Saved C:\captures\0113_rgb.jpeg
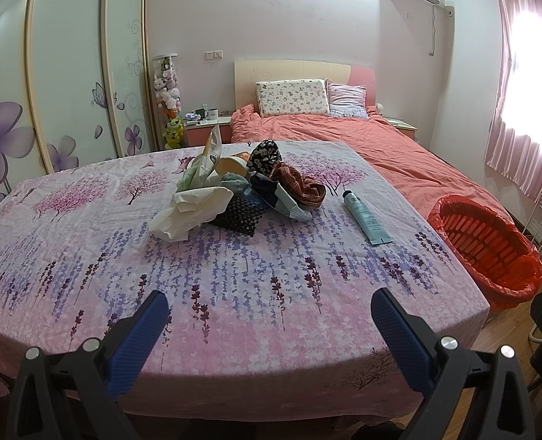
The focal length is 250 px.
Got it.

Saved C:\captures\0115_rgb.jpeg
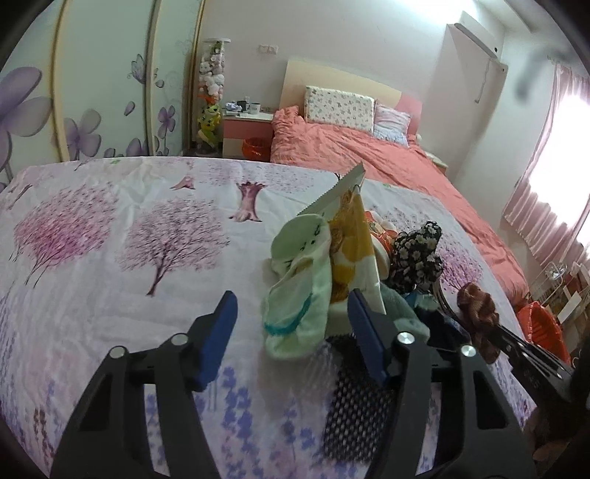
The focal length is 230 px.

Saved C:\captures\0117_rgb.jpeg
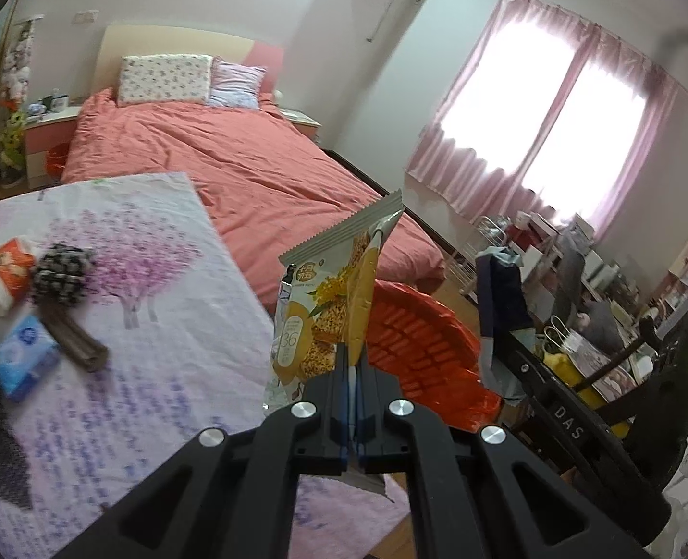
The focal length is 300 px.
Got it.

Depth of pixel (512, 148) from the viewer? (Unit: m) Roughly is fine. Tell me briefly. Roughly 1.88 m from the viewpoint.
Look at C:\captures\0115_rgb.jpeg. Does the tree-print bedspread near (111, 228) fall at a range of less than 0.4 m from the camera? Yep.
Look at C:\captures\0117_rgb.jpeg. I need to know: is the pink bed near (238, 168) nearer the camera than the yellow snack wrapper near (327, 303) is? Nope.
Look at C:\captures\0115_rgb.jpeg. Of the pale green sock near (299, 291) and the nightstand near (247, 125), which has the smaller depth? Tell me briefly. Should be the pale green sock.
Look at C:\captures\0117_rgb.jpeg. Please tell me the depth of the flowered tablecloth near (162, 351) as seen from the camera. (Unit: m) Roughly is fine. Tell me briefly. That's 0.22 m.
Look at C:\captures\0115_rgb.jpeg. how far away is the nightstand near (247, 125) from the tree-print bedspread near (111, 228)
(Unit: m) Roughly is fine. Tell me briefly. ~1.74 m
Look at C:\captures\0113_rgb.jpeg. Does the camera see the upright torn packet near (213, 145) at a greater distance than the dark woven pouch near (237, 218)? Yep.
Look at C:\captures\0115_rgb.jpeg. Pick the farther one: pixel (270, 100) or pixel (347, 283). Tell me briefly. Pixel (270, 100) is deeper.
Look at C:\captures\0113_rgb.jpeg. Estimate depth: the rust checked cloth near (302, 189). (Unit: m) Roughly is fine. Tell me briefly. Estimated at 0.34 m.
